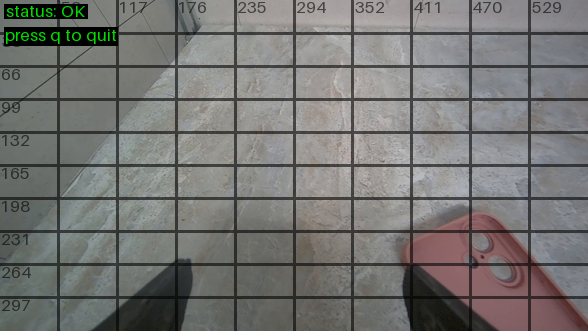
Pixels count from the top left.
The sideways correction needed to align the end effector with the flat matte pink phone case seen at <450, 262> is 4.1 in right.
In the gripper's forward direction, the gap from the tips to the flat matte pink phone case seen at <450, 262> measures 1.6 in.
